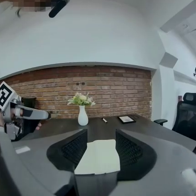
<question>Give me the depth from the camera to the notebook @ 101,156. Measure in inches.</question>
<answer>11.3</answer>
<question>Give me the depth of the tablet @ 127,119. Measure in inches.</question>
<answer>28.7</answer>
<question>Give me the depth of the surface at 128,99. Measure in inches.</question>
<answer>36.0</answer>
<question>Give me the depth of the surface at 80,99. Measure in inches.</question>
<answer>24.8</answer>
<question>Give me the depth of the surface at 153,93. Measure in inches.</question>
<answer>36.2</answer>
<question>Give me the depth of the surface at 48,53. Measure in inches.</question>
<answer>25.5</answer>
